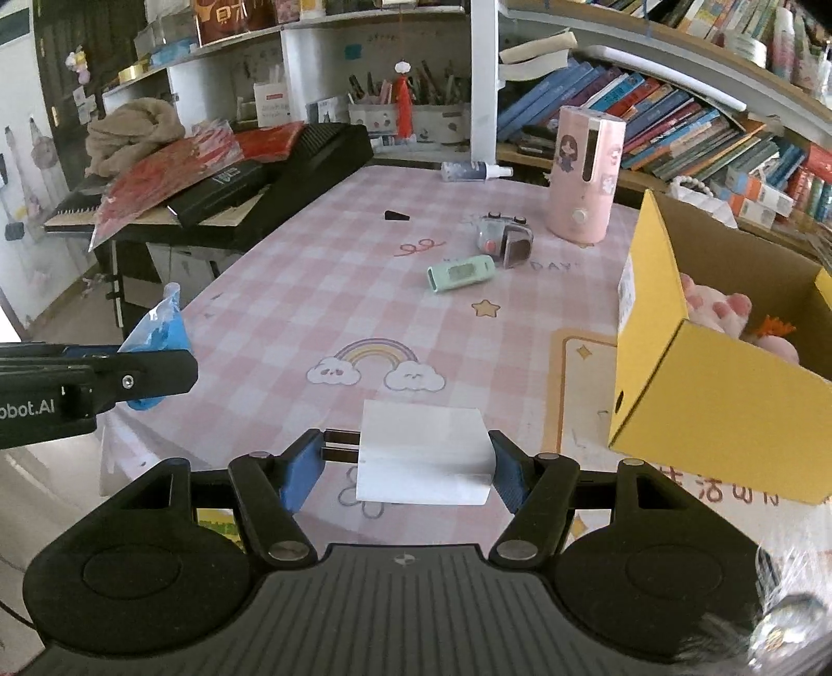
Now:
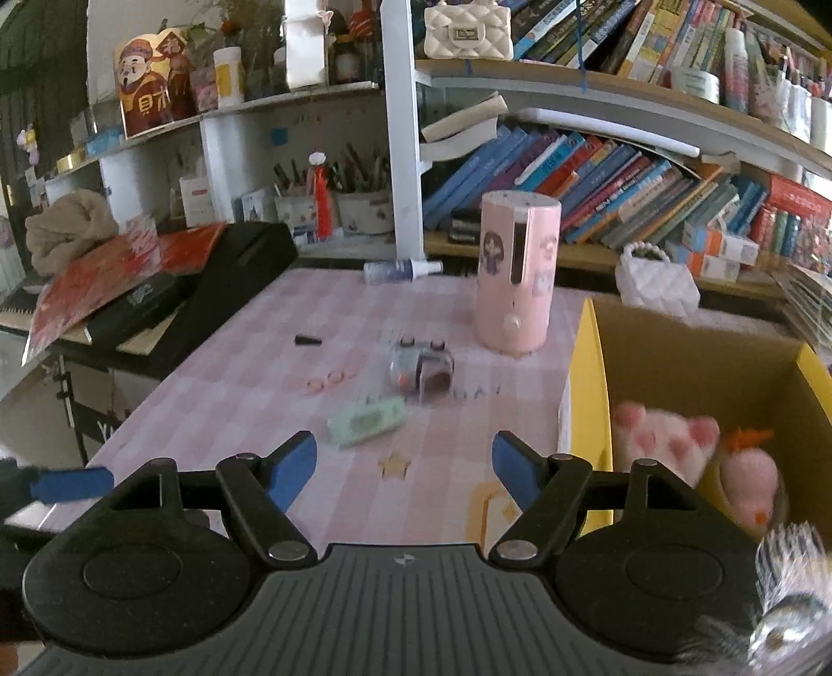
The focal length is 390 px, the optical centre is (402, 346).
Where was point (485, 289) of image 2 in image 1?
[558, 184]
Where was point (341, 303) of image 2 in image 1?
[422, 192]
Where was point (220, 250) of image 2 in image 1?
[303, 143]
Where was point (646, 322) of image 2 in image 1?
[694, 217]
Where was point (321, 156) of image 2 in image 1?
[406, 66]
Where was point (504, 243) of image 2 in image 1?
[578, 146]
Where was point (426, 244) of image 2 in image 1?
[498, 152]
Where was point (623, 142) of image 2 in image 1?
[678, 88]
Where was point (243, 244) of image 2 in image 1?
[325, 139]
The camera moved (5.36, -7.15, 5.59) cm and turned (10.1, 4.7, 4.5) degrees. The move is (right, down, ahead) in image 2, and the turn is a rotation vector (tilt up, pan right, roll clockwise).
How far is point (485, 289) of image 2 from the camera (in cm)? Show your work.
Match in image 1: (558, 184)
Lens distortion: too large to triangulate
Depth by eye ~ 40.5 cm
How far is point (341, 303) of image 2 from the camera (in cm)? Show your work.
Match in image 1: (422, 192)
Lens distortion: too large to triangulate
Depth by eye ~ 54.0 cm
